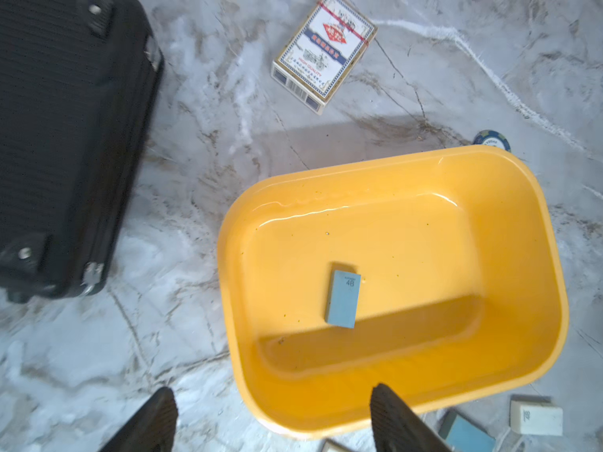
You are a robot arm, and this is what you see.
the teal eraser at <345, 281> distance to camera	230 millimeters.
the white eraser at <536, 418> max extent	48 millimeters.
